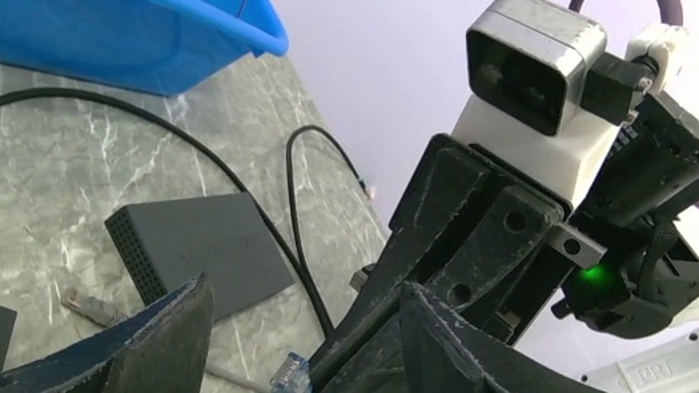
Estimate the distance between the camera and the plug near column 288, row 387. I need it in centimeters. Answer in a sentence.
It's 15.7 cm away.

